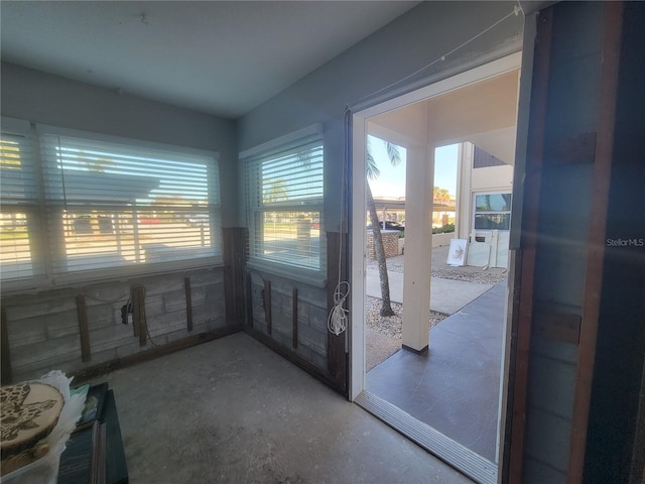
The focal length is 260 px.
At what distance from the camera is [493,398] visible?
2004 mm

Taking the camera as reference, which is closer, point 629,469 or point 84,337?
point 629,469

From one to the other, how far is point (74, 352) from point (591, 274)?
133 inches

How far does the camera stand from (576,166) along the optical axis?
28.6 inches

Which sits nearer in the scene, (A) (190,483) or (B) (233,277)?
(A) (190,483)

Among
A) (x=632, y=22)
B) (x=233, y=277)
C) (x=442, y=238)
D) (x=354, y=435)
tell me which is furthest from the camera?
(x=442, y=238)

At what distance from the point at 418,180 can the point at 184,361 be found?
2.92m

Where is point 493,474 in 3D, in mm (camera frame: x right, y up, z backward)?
(917, -1247, -1375)

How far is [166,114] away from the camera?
8.40 ft

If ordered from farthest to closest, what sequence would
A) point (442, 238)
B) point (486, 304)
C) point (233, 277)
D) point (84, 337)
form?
point (442, 238) → point (486, 304) → point (233, 277) → point (84, 337)

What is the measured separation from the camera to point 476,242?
305 inches

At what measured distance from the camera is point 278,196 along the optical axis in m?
2.58

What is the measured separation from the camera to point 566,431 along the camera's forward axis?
79 cm

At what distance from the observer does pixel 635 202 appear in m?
0.65

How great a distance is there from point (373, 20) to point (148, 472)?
2.88 metres

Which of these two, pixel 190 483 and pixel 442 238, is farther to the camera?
pixel 442 238

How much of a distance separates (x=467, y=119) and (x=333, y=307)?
6.55ft

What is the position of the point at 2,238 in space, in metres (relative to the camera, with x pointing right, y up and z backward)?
(-2.39, 0.03, -1.92)

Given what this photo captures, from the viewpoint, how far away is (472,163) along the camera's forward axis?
322 inches

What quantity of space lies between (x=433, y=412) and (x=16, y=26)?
364cm

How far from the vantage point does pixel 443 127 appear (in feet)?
7.82

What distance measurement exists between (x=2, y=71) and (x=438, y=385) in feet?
13.5

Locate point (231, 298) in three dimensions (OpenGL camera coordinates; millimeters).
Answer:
(-1113, -695, -3125)
